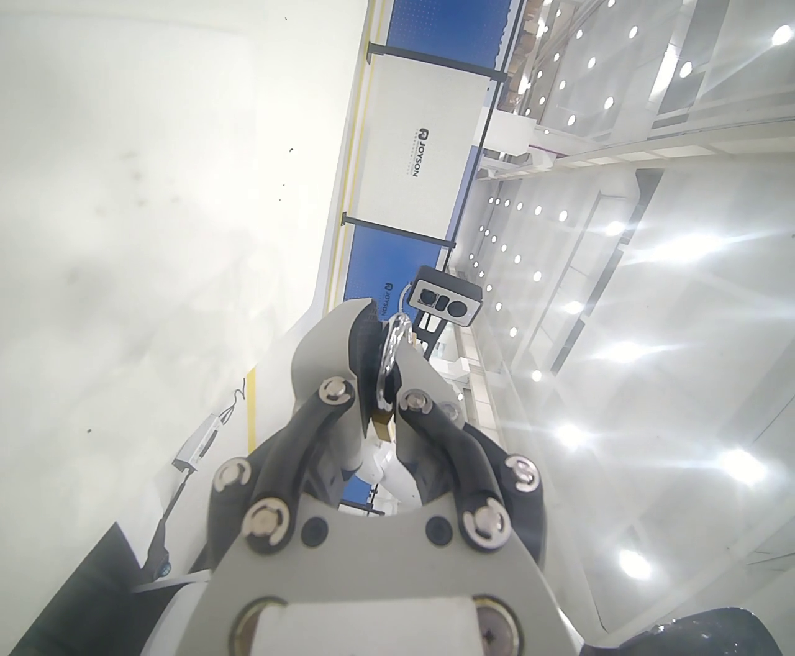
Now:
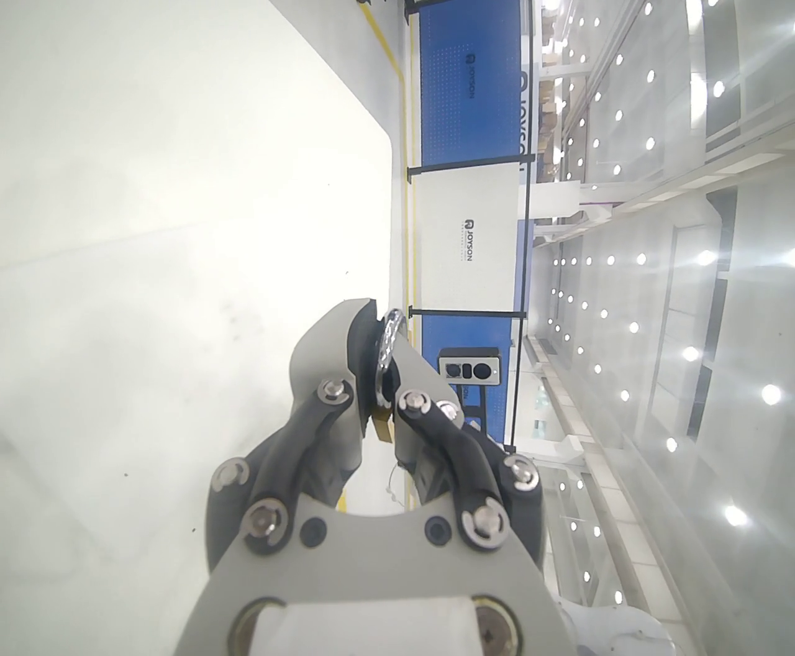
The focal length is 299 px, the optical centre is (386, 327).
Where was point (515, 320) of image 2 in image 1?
[444, 249]
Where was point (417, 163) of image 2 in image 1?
[382, 40]
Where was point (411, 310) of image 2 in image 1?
[344, 217]
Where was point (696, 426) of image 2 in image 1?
[559, 365]
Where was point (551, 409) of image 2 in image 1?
[452, 334]
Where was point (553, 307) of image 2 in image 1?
[477, 244]
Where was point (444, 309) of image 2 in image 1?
[379, 223]
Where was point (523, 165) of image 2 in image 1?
[492, 83]
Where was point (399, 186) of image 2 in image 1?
[357, 64]
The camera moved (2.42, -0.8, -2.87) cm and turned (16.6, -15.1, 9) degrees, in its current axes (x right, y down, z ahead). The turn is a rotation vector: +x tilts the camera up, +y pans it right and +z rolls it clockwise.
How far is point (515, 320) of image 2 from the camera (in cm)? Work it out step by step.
Same point in image 1: (444, 249)
Lens distortion: small
With the camera's turn undone = (444, 249) rotated by (-16.6, 15.1, -9) degrees = (521, 320)
Disparity in x = 521 − 515 = 6 px, too small to triangulate
Estimated depth ≈ 301.1 cm
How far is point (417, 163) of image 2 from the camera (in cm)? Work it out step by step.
Same point in image 1: (382, 40)
Lens distortion: too large to triangulate
Estimated depth ≈ 288.4 cm
